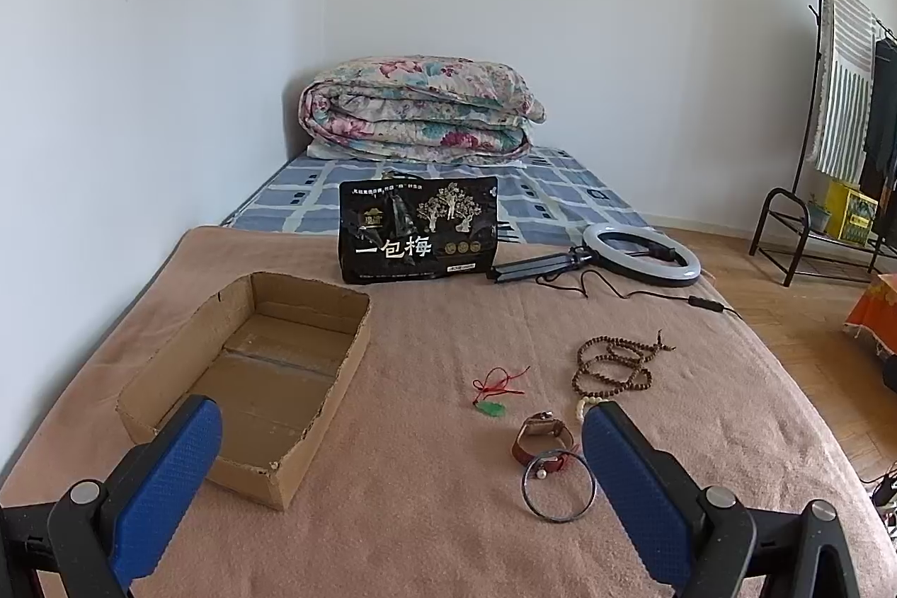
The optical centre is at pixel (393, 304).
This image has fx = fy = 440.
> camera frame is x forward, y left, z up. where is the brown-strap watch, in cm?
[39.1, -14.5, -15.3]
